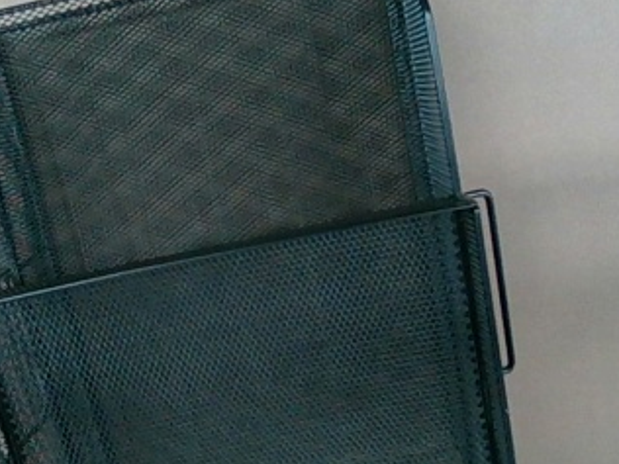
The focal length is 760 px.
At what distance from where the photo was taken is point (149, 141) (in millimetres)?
472

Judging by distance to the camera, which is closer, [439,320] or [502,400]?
[502,400]

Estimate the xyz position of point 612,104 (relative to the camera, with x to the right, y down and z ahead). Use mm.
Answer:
(185, -78, 482)

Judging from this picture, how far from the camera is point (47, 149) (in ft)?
1.540

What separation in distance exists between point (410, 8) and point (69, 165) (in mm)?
230

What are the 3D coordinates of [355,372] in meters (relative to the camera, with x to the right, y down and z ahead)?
(0.029, 0.093, 0.497)

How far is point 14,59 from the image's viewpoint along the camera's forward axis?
0.457 meters

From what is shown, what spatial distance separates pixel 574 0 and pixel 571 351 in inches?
8.70

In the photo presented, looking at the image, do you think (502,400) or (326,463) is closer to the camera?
(502,400)

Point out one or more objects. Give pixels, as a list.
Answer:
- basket (212, 267)

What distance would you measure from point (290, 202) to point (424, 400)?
15.7 cm

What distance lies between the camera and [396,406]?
501mm

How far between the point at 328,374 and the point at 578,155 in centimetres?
21.0

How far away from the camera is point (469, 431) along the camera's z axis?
43.7 centimetres

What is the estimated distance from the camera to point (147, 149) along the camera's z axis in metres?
0.473

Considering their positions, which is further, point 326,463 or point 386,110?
point 326,463

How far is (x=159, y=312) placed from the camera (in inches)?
19.19

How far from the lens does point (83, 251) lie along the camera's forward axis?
484mm
